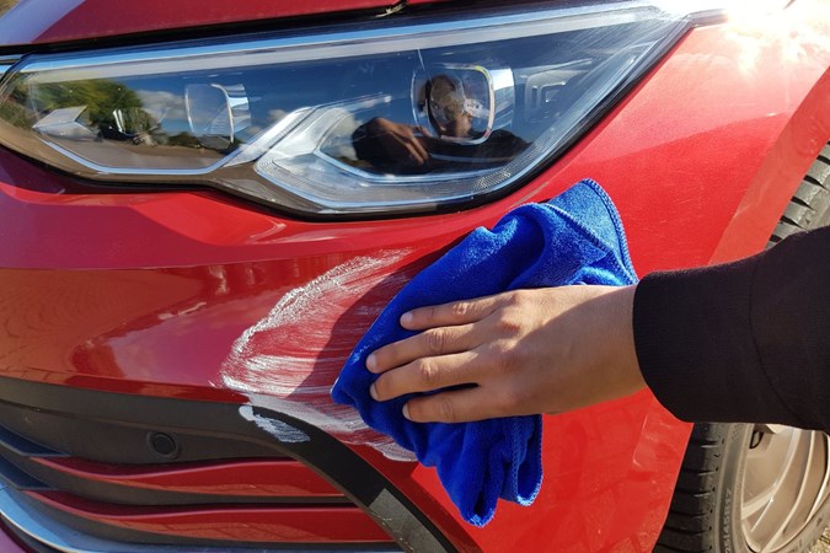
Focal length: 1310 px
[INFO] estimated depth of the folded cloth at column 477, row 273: 98 centimetres
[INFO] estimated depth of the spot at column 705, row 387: 89 centimetres
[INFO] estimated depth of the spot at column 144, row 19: 108 centimetres
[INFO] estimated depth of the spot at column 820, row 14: 114 centimetres
